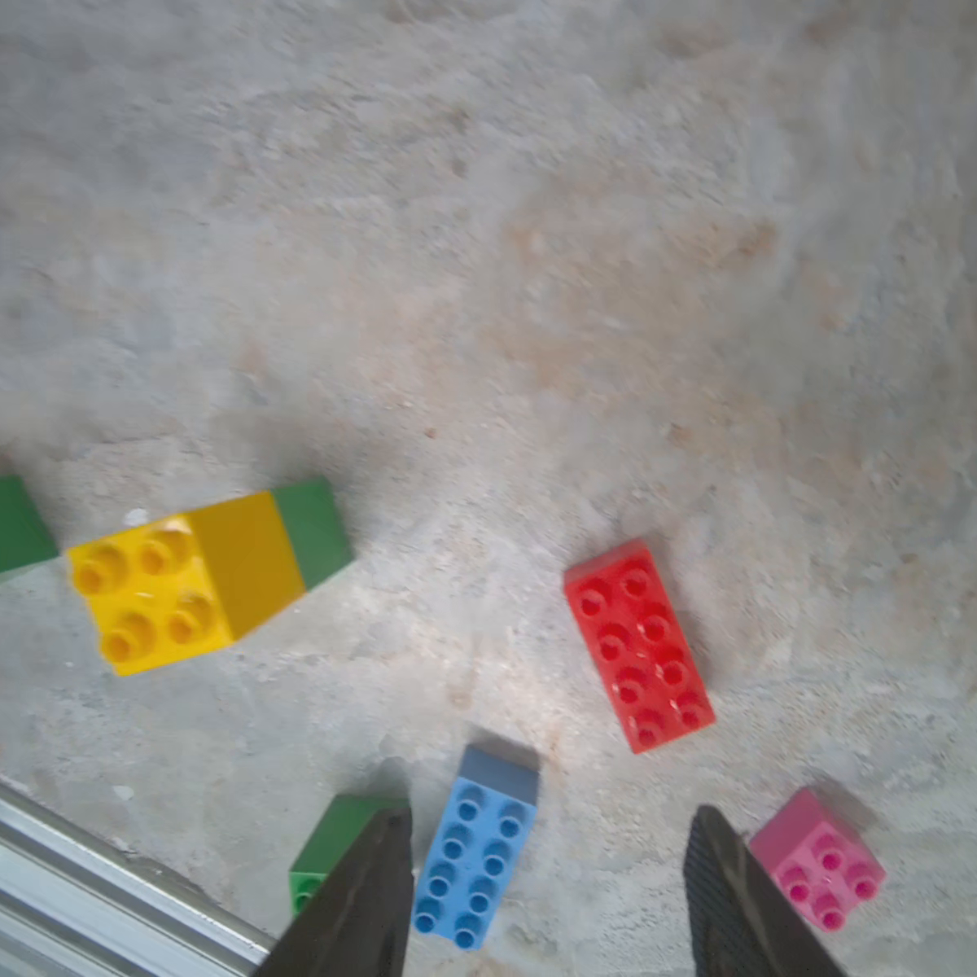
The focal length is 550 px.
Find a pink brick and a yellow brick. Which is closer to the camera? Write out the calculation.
Pink brick: at (814, 856), depth ~ 20.0 cm
Yellow brick: at (184, 581), depth ~ 13.3 cm
Depths: 13.3 < 20.0
Closer: yellow brick
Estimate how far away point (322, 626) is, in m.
0.213
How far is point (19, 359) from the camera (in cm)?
20.2
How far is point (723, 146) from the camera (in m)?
0.181
